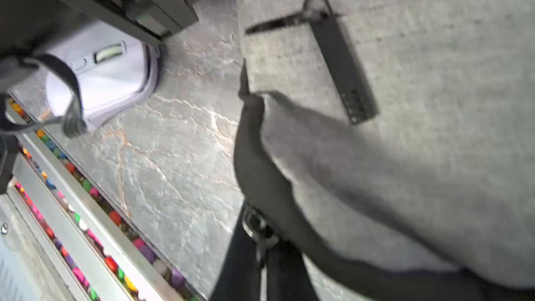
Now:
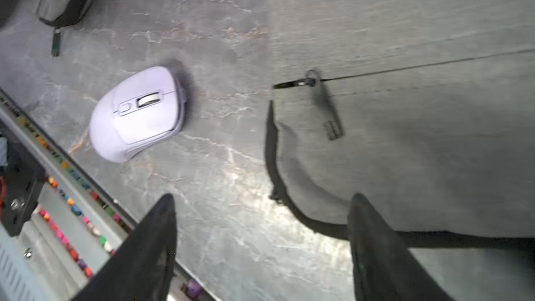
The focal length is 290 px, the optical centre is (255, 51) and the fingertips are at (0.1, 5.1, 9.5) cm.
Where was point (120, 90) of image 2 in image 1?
[74, 45]
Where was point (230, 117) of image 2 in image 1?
[212, 73]
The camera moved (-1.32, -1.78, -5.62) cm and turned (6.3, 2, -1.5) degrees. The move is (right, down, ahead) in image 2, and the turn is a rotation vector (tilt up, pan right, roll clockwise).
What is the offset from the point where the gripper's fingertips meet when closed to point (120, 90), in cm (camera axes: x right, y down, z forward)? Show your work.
In image 1: (74, 45)
Lens distortion: small
Corrected for the turn = (74, 45) rotated by (-6.3, -2, 1.5) degrees = (59, 72)
Disparity in x = 59 - 120 = -61 px
Pixels from centre = 59 - 255 = -196 px
Depth = (focal length * move right - pixels from centre * move ahead) / disparity = (290 * (-1.32) - (-196) * (-5.62)) / (-61) = (-382.8 - 1101.52) / (-61) = -1484.32 / (-61) = 24.3 cm
Right of the camera ~ -11.4 cm
Down from the camera ~ 3.1 cm
Offset = (right, down, depth) - fingertips = (-11.4, 3.1, 24.3) - (0.1, 5.1, 9.5) = (-11.5, -2.0, 14.8) cm
Would closing now pinch that exact spot? no
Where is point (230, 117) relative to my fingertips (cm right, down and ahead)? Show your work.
In image 1: (212, 73)
Lens distortion: small
Corrected for the turn = (212, 73) rotated by (-6.3, -2, 1.5) degrees = (200, 104)
Disparity in x = 200 - 230 = -30 px
Pixels from centre = 200 - 255 = -55 px
Depth = (focal length * move right - pixels from centre * move ahead) / disparity = (290 * (-1.32) - (-55) * (-5.62)) / (-30) = (-382.8 - 309.1) / (-30) = -691.9 / (-30) = 23.1 cm
Right of the camera ~ -2.0 cm
Down from the camera ~ 4.9 cm
Offset = (right, down, depth) - fingertips = (-2.0, 4.9, 23.1) - (0.1, 5.1, 9.5) = (-2.1, -0.2, 13.6) cm
Would closing now pinch that exact spot? no
